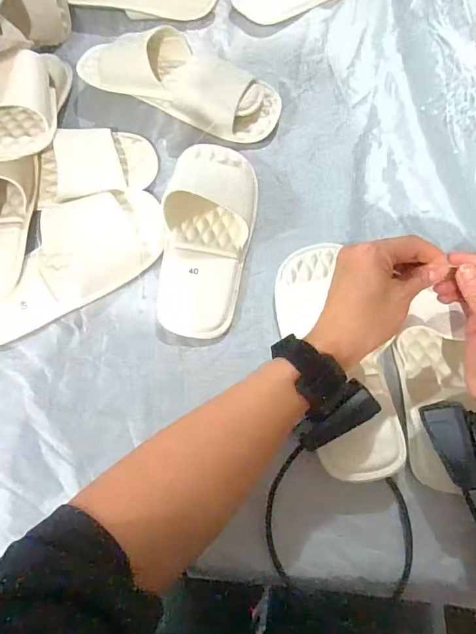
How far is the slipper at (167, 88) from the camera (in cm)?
54.7
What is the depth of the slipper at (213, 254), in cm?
46.4
